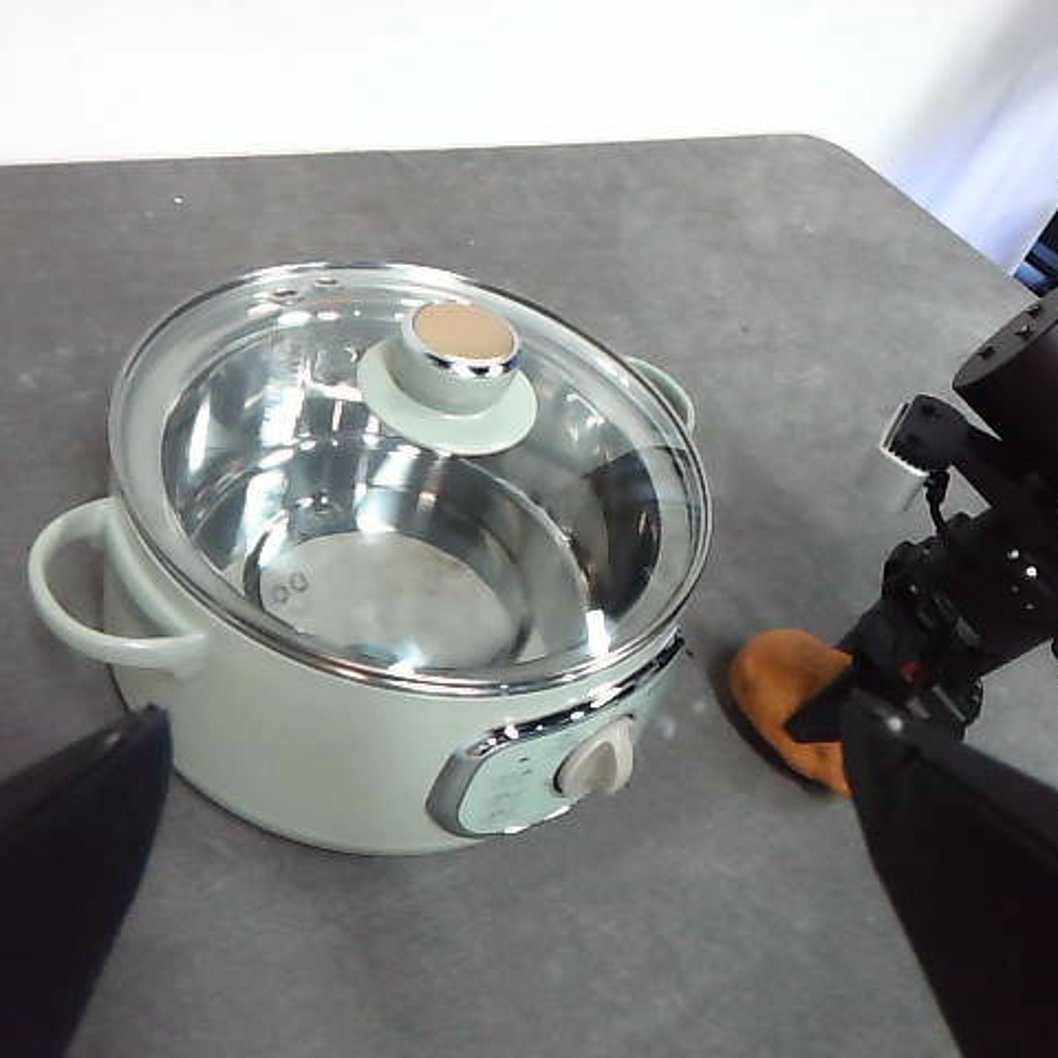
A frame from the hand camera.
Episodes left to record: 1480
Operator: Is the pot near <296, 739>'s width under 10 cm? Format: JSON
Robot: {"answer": false}
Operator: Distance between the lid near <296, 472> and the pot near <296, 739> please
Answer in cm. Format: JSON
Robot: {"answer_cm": 17.3}
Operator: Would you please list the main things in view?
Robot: Pot, glass lid, table, robot gripper, orange-brown object
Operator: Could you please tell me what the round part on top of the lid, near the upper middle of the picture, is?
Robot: The lid's knob
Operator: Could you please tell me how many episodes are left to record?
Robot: 1480 episodes
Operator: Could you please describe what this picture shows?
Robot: A pale green electric pot with a glass lid sits on a grey table, while a black robot gripper on the right touches an orange-brown object.
